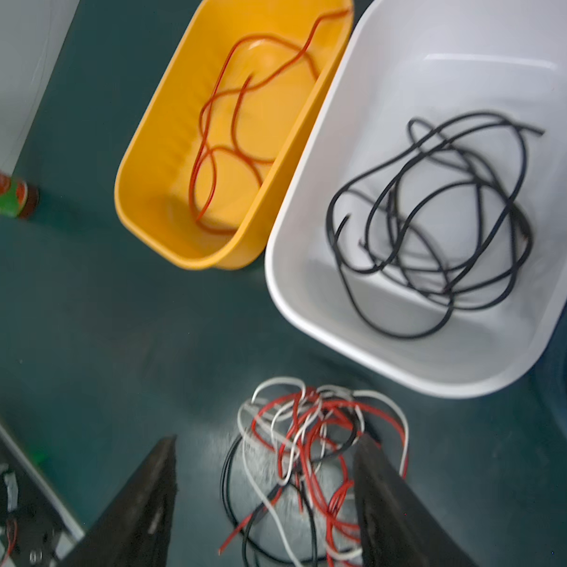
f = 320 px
How far is the yellow tray at (278, 113) beyond where the jaws currently end, along the gripper axis? A rough figure will do.
=> 29 cm.
Sideways distance, fingertips to the yellow tray at (278, 113)? A rough figure will do.
=> Right: 2 cm.
